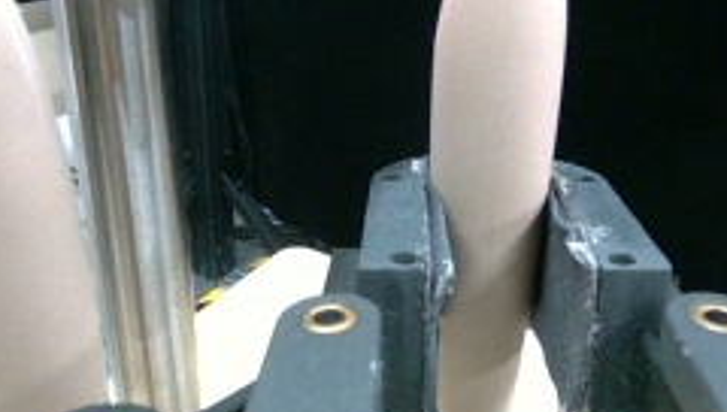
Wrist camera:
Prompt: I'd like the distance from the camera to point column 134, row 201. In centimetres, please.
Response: 12.8

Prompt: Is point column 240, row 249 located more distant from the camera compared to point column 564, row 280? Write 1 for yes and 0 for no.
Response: 1

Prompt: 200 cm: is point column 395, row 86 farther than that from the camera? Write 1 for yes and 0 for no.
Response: 0

